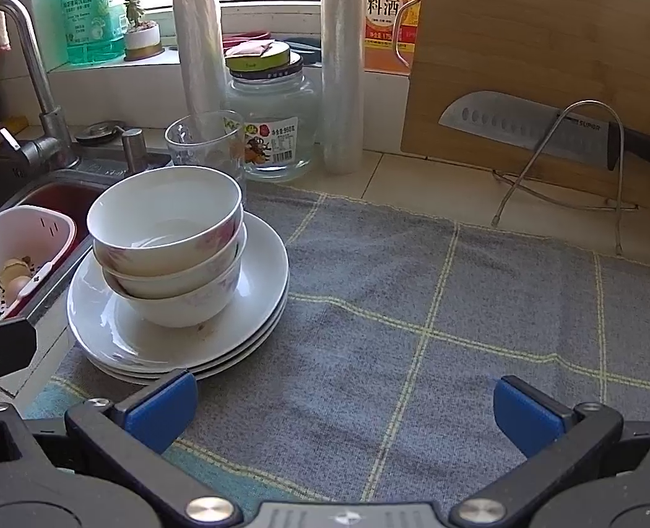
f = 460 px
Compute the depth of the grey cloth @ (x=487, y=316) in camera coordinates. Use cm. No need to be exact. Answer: About 37 cm
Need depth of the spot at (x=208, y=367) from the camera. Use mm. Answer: About 298 mm
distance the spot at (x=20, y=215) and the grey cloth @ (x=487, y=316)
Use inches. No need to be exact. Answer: About 23 in
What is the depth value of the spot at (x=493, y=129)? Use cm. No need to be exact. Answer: About 43 cm
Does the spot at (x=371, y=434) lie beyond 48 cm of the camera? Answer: No
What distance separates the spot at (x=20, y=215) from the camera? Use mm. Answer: About 529 mm
